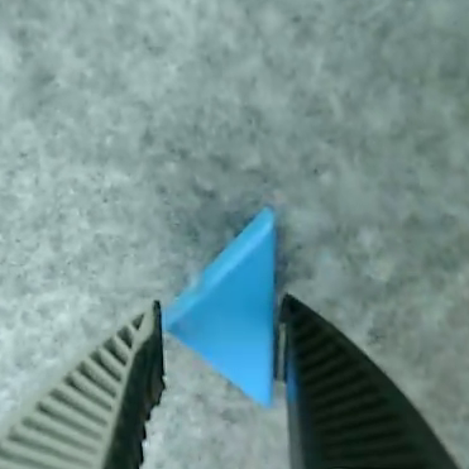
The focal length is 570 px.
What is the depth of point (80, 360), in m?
0.10
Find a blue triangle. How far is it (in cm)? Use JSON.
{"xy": [235, 305], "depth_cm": 12.4}
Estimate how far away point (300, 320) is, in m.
0.12
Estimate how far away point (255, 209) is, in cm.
12.9
